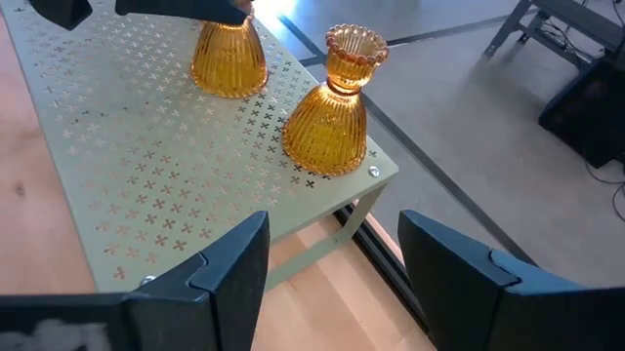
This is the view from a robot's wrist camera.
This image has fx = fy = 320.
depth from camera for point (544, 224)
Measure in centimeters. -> 162.0 cm, roughly.
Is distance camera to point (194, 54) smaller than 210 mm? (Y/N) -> N
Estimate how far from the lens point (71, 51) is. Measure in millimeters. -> Around 265 mm.
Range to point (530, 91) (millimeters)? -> I'd estimate 2359 mm.
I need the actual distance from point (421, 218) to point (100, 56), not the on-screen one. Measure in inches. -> I'd say 11.7 in.
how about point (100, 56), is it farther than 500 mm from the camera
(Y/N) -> N
